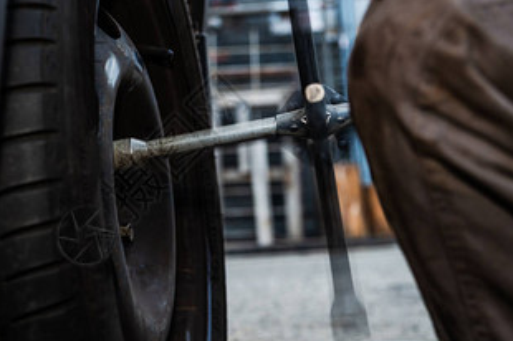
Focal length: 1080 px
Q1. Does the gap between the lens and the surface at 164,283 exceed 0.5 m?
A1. yes

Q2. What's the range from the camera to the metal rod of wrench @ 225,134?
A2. roughly 0.912 m

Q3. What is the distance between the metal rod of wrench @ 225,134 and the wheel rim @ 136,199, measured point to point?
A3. roughly 0.105 m

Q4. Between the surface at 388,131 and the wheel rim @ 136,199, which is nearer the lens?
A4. the surface at 388,131

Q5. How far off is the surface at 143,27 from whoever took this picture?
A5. roughly 0.991 m

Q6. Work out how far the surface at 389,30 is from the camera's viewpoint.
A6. roughly 0.659 m

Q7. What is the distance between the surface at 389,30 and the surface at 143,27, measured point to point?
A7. roughly 0.368 m

